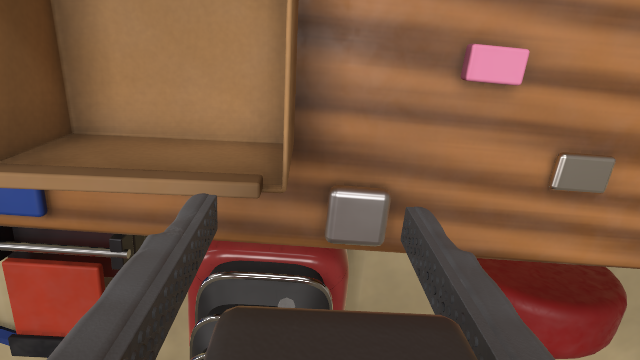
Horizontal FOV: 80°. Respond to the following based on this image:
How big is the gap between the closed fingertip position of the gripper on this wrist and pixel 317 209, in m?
0.209

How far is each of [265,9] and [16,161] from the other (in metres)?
0.213

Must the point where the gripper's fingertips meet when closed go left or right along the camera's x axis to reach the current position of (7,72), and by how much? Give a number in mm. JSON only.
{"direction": "left", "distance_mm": 212}

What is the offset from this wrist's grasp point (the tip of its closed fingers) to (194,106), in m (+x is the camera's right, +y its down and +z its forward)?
(-0.107, -0.081, 0.169)

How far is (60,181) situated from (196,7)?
17.5cm

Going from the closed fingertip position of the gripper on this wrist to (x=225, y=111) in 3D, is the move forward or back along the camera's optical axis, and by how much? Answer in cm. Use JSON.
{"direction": "forward", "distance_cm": 17.1}

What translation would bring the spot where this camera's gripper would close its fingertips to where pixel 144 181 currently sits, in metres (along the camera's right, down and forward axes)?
(-0.097, -0.016, 0.051)

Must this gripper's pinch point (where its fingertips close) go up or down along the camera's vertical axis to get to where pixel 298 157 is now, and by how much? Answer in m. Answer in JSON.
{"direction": "up", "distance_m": 0.038}

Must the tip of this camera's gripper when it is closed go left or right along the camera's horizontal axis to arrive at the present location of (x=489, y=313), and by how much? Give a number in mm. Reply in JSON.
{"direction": "right", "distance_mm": 48}

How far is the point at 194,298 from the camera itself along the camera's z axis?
3.365ft

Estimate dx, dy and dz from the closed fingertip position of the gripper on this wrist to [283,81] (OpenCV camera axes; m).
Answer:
(-0.028, -0.102, 0.164)

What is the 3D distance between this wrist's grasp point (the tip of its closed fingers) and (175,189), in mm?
97

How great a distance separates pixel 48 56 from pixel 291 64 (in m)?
0.216

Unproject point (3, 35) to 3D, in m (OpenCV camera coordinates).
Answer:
(-0.215, -0.098, 0.259)

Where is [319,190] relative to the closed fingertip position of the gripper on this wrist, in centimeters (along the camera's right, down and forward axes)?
(0.3, -0.6, 20.2)

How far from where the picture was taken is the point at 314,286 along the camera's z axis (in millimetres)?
977

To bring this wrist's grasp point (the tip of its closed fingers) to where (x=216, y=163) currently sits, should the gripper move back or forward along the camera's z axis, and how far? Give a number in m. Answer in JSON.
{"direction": "forward", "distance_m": 0.115}

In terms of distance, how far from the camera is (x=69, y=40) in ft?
1.037

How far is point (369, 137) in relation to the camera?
0.354 metres

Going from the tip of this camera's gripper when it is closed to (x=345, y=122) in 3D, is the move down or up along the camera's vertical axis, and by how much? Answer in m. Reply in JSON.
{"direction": "up", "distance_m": 0.069}
